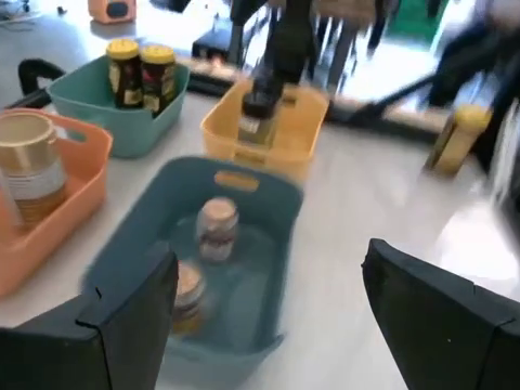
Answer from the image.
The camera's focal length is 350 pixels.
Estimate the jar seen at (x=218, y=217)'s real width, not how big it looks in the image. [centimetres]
3.8 cm.
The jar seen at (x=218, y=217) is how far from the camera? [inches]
13.0 in.
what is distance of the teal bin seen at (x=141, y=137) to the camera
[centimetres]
46.6 cm.
